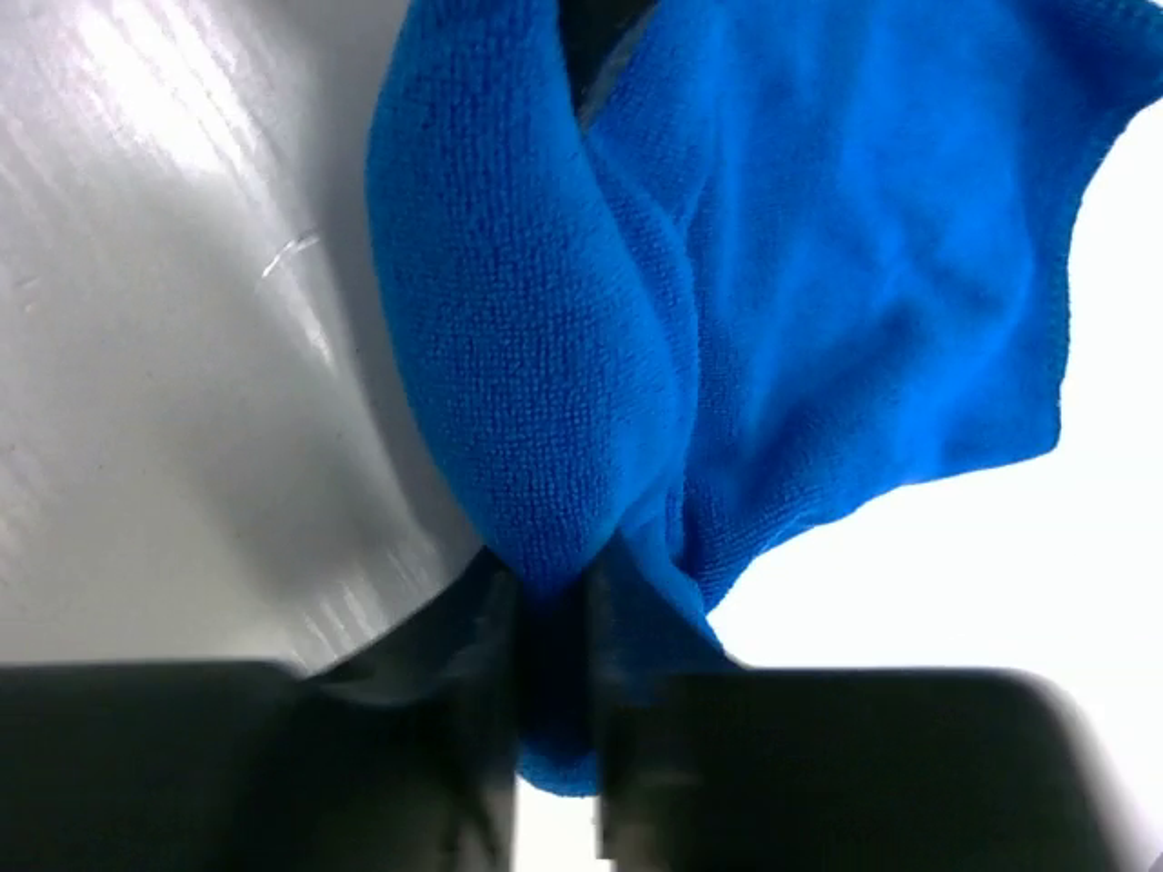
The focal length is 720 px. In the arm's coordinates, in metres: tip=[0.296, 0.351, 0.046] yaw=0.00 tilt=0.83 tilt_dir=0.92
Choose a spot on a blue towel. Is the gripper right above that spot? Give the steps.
Blue towel: pixel (713, 318)
Going straight down, the gripper lands at: (518, 509)
Gap right in the image ≈ 0.042 m
Gap up in the image ≈ 0.041 m
Image right, in the arm's axes = (cos(yaw), sin(yaw)) = (cos(0.00), sin(0.00)) = (1.000, 0.000)
Image up, in the arm's axes = (-sin(yaw), cos(yaw)) = (0.000, 1.000)
Move = gap right × image right + gap up × image up = 0.042 × (1.000, 0.000) + 0.041 × (0.000, 1.000) = (0.042, 0.041) m
New position = tip + move = (0.296, 0.351) + (0.042, 0.041) = (0.338, 0.392) m
Distance to move = √(0.042² + 0.041²) = 0.059 m
Lined up (within 0.02 m)? 0.059 ≥ 0.02, so no
